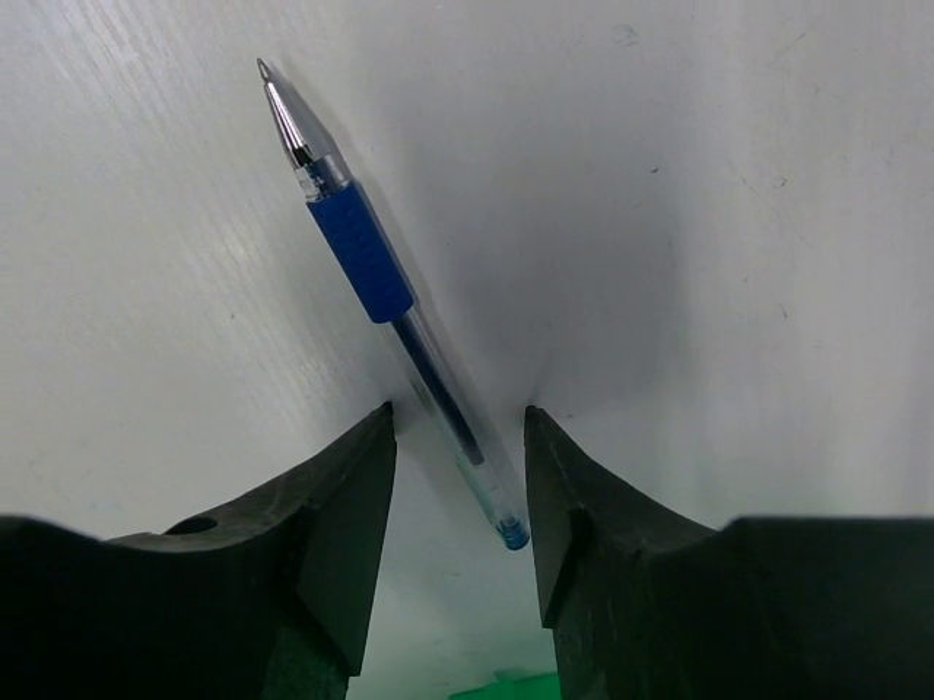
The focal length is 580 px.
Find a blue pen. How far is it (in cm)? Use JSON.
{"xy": [348, 225], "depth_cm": 11.6}
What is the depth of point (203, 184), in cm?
11.5
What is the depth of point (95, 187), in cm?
11.5
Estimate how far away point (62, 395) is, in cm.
14.2
